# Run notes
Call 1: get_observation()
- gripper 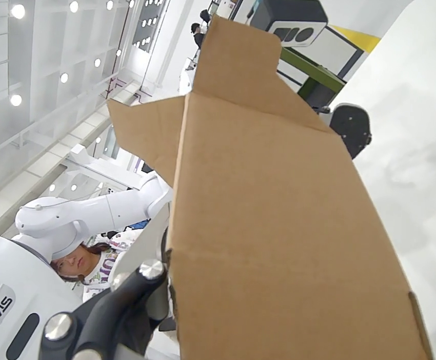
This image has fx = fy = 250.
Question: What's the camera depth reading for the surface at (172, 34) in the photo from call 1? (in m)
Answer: 6.29 m

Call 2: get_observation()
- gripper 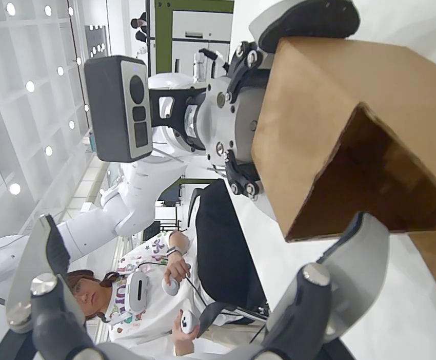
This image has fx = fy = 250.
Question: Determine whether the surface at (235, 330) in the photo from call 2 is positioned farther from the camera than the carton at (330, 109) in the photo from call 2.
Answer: Yep

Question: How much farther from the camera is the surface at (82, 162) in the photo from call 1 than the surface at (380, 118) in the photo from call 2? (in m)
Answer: 5.30 m

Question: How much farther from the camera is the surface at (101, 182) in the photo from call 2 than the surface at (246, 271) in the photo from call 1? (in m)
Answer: 6.24 m

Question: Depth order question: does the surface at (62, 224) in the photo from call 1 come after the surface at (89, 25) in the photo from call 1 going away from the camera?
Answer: Nope

